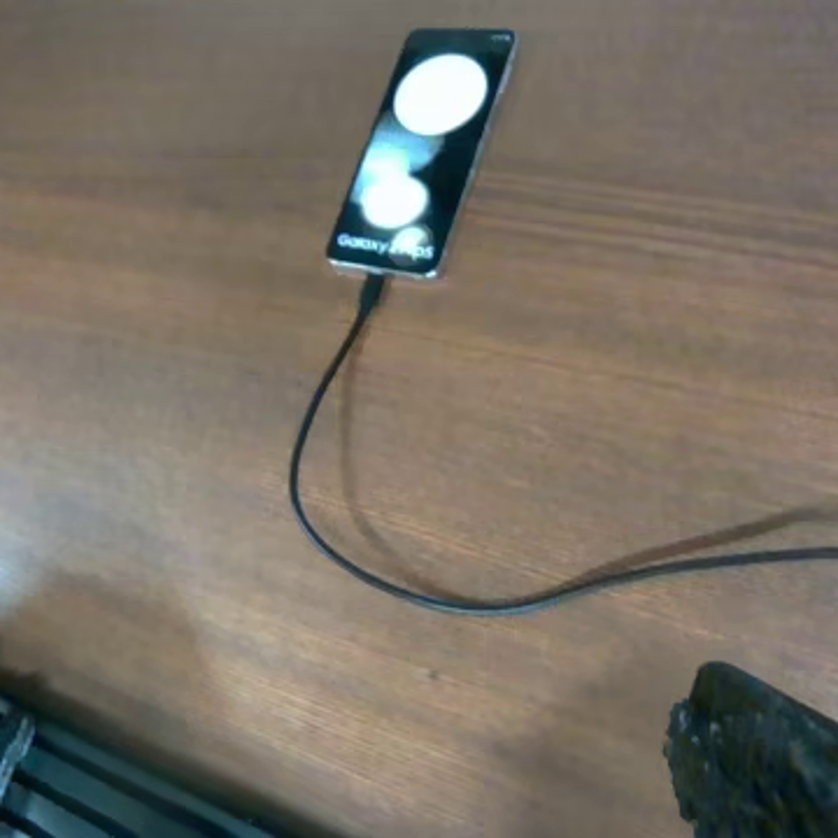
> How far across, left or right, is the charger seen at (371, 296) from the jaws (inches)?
0.9 in right
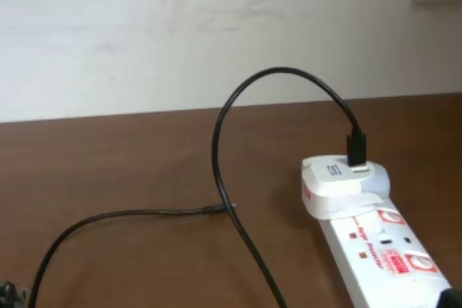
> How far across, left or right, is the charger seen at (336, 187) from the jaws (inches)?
3.4 in right
